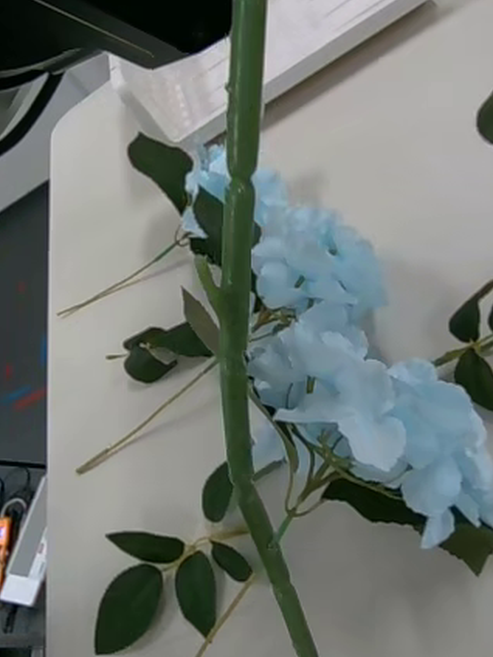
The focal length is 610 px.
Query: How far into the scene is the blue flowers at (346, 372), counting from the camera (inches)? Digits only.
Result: 11.6
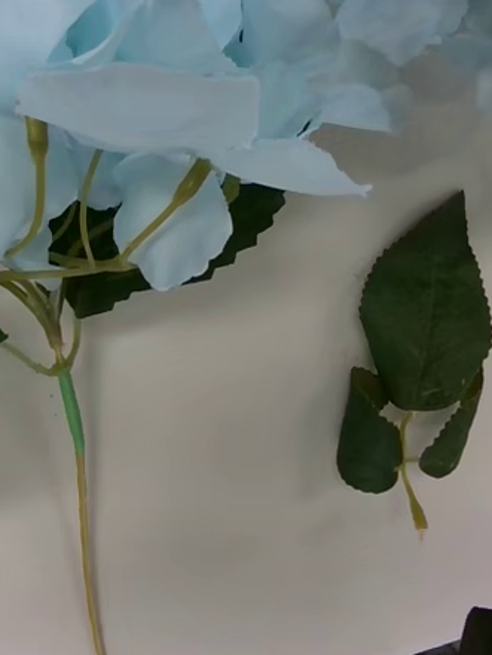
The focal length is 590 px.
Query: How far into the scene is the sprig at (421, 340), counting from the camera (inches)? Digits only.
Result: 7.8
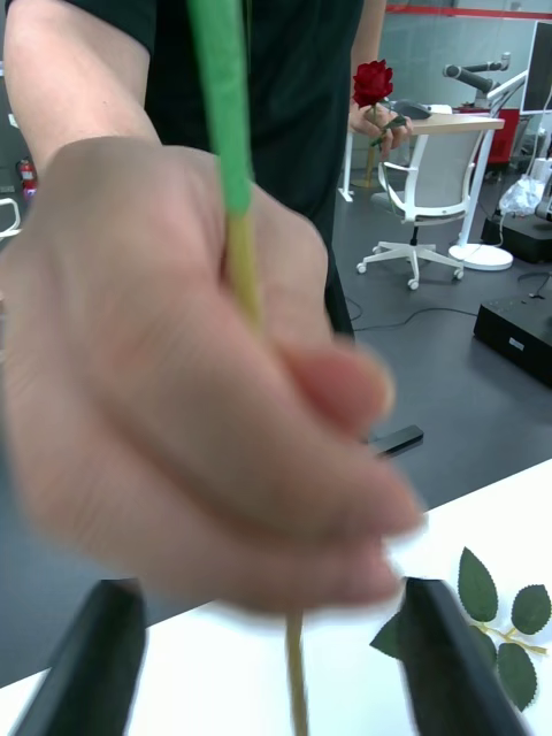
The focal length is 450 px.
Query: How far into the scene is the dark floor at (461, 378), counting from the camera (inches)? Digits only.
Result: 82.7
